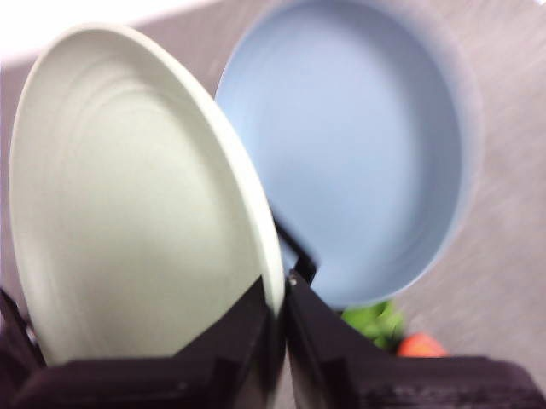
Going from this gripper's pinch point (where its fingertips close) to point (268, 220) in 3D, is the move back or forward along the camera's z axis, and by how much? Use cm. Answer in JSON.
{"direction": "back", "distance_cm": 3.2}

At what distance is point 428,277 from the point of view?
0.335m

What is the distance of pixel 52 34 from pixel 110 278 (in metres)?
0.423

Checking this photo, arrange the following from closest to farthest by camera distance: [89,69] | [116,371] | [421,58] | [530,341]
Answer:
[116,371] → [89,69] → [421,58] → [530,341]

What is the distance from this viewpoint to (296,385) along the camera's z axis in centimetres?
10.1

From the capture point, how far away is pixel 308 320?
0.309ft

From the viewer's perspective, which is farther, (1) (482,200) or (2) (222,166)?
(1) (482,200)

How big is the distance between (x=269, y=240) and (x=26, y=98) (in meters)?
0.152

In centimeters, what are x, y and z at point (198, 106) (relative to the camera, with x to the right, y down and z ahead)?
(-2.3, -2.8, 10.9)

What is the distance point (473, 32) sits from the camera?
1.869ft

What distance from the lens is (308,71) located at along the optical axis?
0.888 ft

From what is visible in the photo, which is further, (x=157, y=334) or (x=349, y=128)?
(x=349, y=128)

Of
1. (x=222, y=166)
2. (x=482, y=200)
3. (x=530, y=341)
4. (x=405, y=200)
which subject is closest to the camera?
(x=222, y=166)

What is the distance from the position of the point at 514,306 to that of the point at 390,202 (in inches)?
6.78

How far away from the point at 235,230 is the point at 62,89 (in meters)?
0.105

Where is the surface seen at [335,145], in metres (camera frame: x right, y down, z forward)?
(0.039, -0.042, 0.270)

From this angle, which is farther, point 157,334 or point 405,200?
point 405,200

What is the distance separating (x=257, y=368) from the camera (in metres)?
0.093

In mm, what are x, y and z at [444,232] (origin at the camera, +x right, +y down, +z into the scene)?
(90, 15, 213)

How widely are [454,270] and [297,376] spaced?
0.283m

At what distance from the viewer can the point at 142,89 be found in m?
0.151

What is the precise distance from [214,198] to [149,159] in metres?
0.038

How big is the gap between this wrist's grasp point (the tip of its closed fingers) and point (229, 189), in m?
0.037

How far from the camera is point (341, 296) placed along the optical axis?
0.269 metres

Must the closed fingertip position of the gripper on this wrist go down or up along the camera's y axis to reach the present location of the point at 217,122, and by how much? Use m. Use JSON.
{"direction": "up", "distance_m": 0.049}

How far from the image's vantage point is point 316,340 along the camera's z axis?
0.085 meters

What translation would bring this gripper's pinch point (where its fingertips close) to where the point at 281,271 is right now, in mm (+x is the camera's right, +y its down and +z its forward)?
(1, -9, -28)
